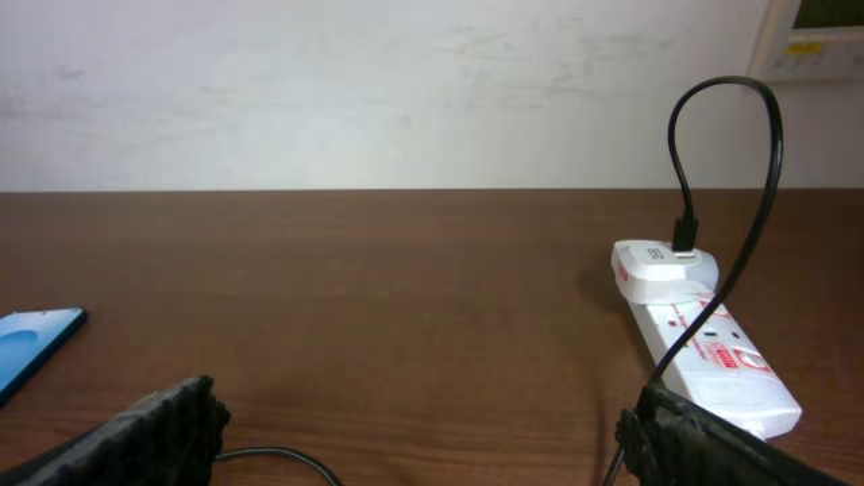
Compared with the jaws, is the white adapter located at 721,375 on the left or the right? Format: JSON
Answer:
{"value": "right"}
